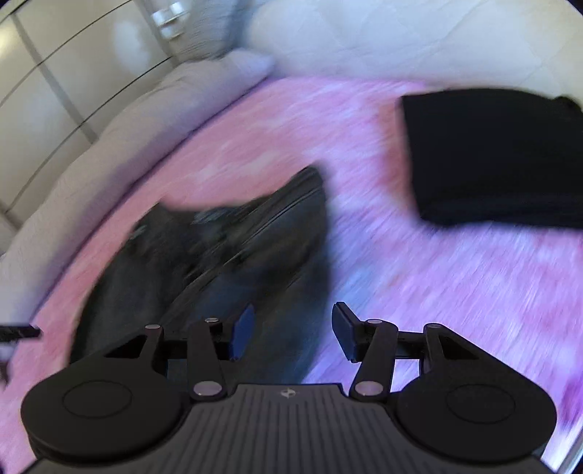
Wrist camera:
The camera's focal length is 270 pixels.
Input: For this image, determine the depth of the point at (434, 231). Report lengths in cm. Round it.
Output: 29 centimeters
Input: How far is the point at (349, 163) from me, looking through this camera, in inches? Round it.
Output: 16 inches
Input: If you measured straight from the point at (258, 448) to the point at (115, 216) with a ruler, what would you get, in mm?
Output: 785 millimeters
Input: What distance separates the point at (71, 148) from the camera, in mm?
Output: 1324 millimeters
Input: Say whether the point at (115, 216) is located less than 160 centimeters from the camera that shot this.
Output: Yes
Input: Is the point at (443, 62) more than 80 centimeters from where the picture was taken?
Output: No
